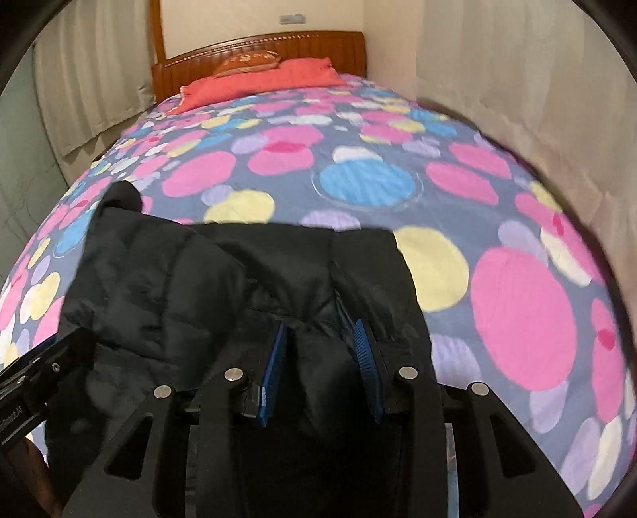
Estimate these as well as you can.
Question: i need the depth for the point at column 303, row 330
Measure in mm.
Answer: Close to 119 mm.

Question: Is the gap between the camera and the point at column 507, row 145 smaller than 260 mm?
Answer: No

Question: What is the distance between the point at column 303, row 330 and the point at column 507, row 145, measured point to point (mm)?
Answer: roughly 614 mm

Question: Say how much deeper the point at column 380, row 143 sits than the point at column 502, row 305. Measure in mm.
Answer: 240 mm behind.

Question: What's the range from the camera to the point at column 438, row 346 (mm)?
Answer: Its depth is about 178 mm.

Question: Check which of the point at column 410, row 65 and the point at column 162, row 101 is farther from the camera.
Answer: It's the point at column 162, row 101.

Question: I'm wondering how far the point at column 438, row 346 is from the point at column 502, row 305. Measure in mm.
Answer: Best guess: 89 mm.

